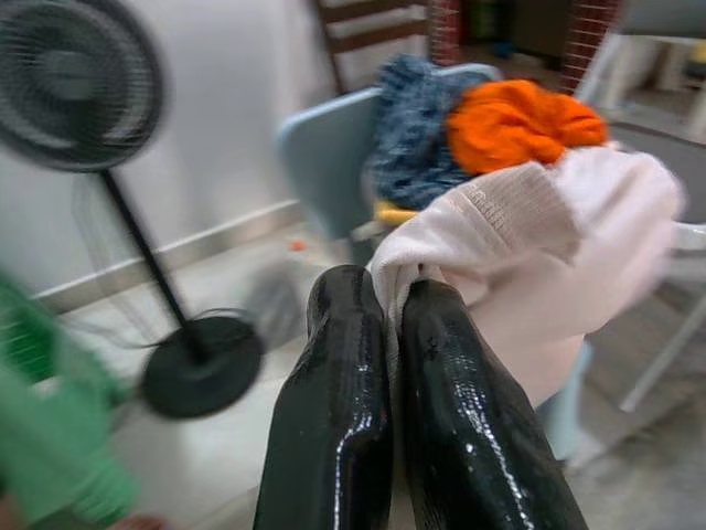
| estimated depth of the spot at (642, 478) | 81.3 cm |
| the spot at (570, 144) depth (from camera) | 45.8 cm |
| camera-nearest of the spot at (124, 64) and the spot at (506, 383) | the spot at (506, 383) |
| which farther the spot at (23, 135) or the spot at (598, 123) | the spot at (23, 135) |
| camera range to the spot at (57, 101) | 61.7 cm |
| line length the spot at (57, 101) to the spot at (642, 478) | 115.5 cm |
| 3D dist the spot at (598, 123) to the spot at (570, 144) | 3.9 cm |
